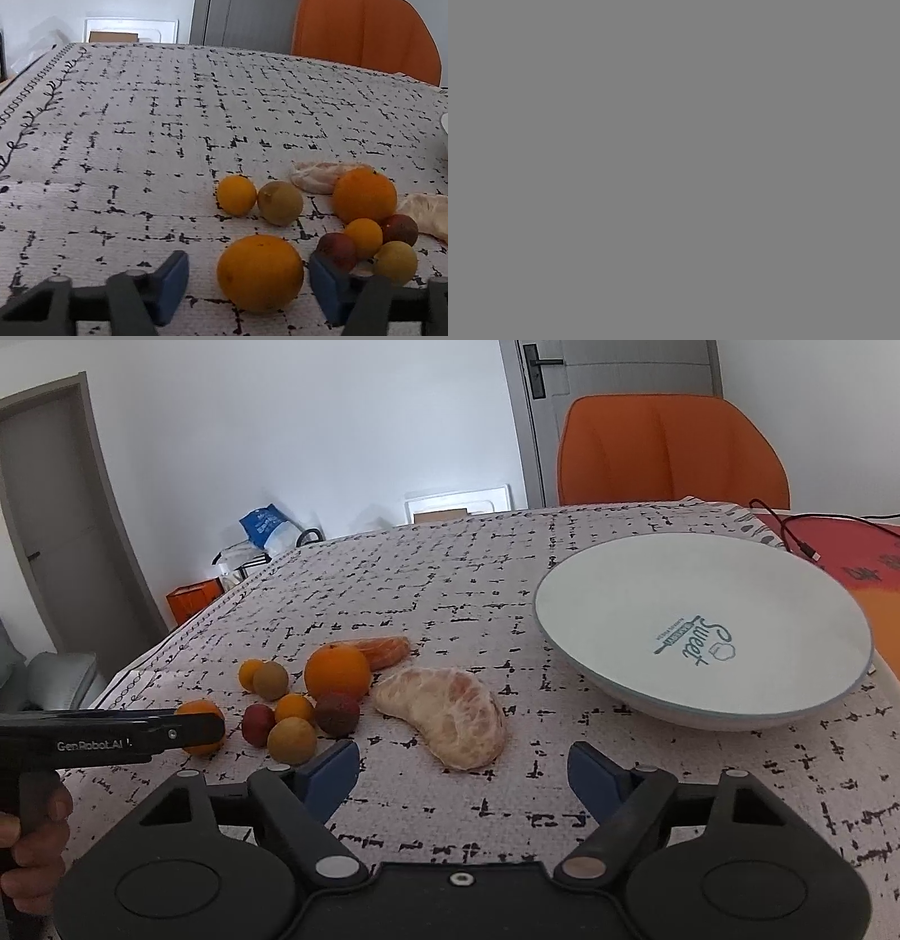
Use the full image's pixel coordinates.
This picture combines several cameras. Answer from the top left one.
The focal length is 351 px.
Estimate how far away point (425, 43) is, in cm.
82.7
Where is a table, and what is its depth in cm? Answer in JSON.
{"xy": [140, 142], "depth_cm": 25.3}
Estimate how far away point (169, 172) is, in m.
0.233
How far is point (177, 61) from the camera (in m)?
0.429
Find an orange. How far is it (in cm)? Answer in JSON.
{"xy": [259, 271], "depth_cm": 14.3}
